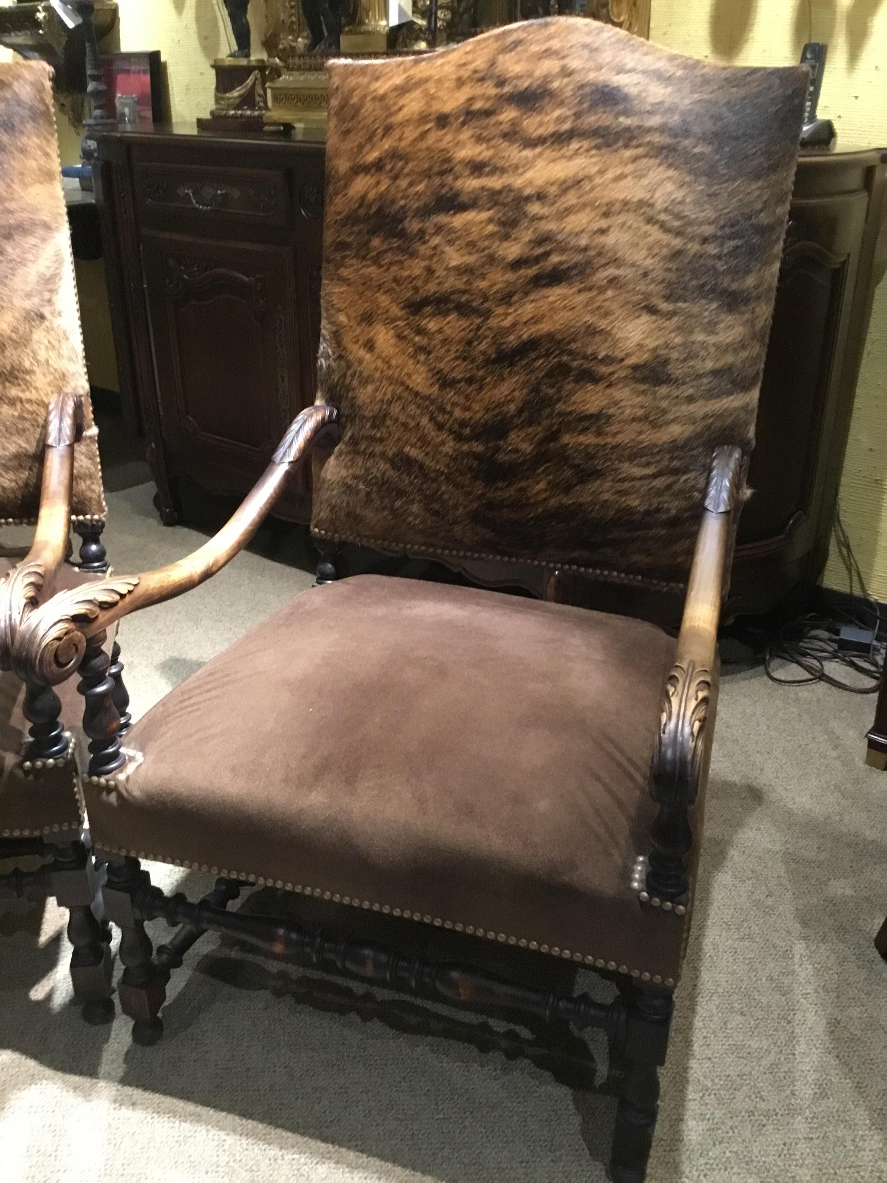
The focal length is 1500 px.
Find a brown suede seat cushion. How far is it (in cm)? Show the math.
Position in the image: (421, 764)
Endpoints: (128, 736), (644, 788)
Size in the image = sqrt((644 - 128)^2 + (788 - 736)^2) = 519 px
Physical size ≈ 52.4 cm
Distance from the camera = focal length * physical size / size in the image = 1500 * 52.4 / 519 = 151.4 cm
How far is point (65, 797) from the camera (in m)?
1.606
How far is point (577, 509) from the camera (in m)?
1.741
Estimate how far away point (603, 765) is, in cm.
147.8
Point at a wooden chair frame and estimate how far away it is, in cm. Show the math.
Position in the image: (356, 955)
Endpoints: (13, 665), (687, 896)
Size in the image = sqrt((687 - 13)^2 + (896 - 665)^2) = 712 px
Physical size ≈ 73.1 cm
Distance from the camera = focal length * physical size / size in the image = 1500 * 73.1 / 712 = 154.0 cm
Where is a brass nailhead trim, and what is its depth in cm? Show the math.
Position in the image: (387, 909)
Endpoints: (94, 842), (671, 980)
Size in the image = sqrt((671 - 94)^2 + (980 - 842)^2) = 593 px
Physical size ≈ 59.2 cm
Distance from the camera = focal length * physical size / size in the image = 1500 * 59.2 / 593 = 149.7 cm
